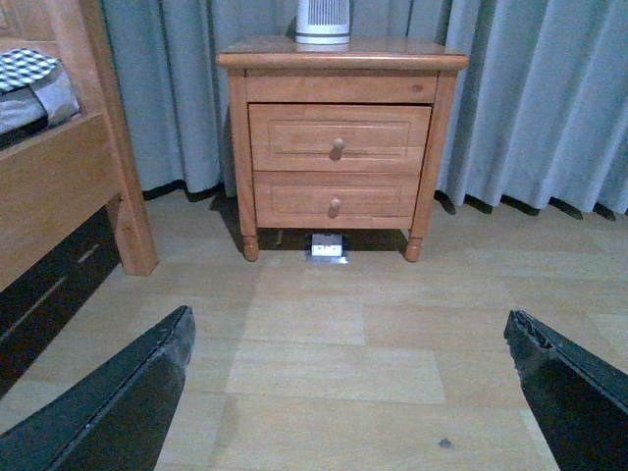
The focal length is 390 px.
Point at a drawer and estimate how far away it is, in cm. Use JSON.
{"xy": [310, 137], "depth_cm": 85.2}
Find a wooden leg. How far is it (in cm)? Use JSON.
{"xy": [413, 250], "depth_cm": 98.8}
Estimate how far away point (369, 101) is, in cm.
80.7
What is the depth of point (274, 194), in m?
0.92
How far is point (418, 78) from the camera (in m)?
0.79
